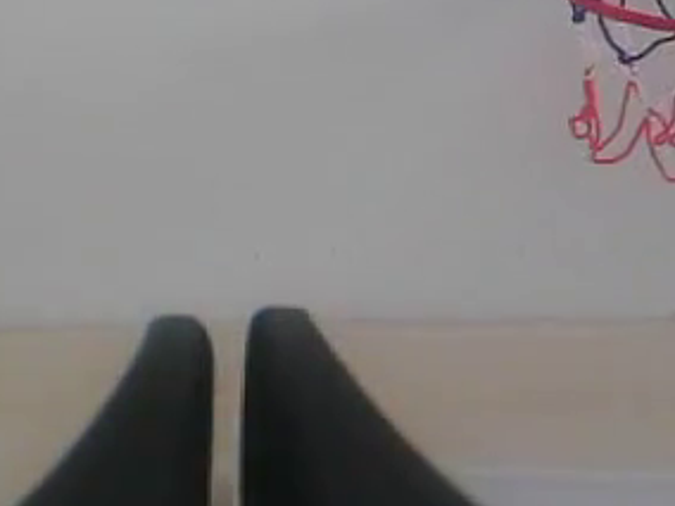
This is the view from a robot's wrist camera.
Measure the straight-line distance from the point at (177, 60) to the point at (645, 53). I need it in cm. ~26.9 cm
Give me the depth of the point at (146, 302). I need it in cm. ~70.9 cm
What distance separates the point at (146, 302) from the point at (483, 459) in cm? ~22.5 cm
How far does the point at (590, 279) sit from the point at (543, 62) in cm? ~14.6 cm
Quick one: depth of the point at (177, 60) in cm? ~64.5 cm
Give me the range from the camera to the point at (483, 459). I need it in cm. ~60.8 cm
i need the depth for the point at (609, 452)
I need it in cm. ~62.3 cm
